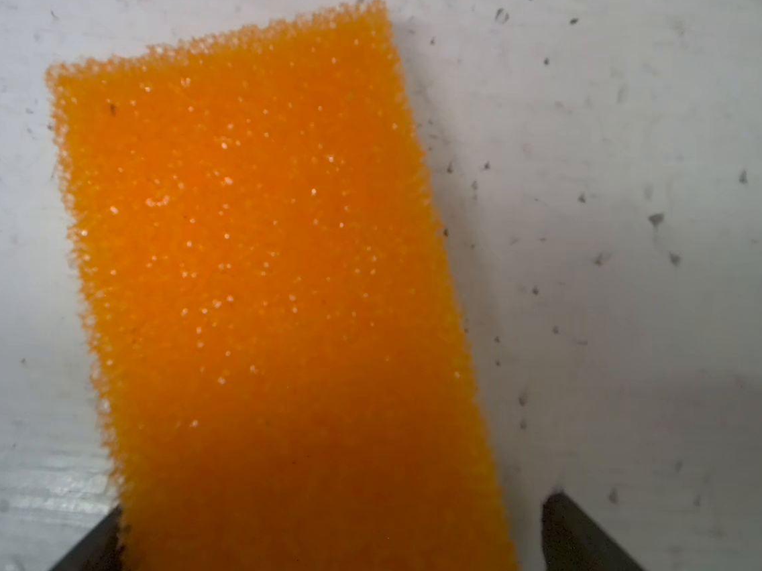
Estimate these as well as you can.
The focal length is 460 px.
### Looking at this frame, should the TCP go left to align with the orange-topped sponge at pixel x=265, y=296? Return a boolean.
True

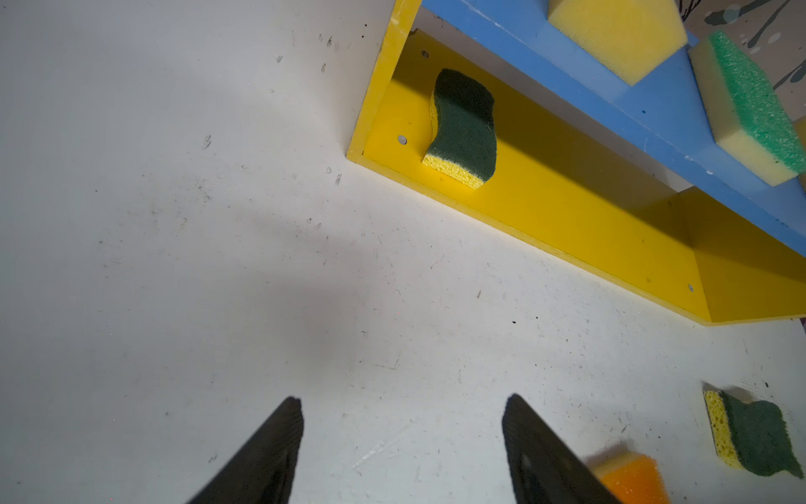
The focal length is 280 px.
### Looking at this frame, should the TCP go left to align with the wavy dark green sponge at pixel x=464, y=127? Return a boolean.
False

